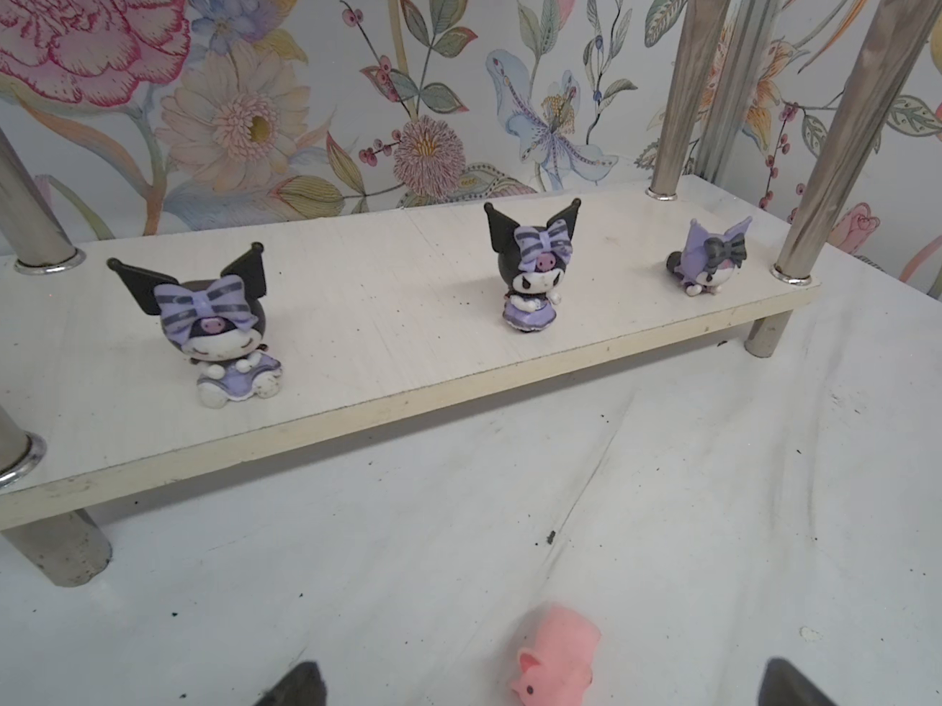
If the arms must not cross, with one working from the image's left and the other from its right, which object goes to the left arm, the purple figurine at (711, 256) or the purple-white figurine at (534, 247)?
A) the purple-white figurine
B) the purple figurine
A) the purple-white figurine
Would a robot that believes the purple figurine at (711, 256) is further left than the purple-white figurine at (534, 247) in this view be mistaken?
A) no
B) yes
B) yes
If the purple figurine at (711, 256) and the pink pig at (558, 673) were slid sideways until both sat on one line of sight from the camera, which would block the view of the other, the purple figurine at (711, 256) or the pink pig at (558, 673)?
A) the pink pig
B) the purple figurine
A) the pink pig
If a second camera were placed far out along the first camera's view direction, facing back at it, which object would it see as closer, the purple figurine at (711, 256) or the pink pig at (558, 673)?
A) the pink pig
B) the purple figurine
B) the purple figurine
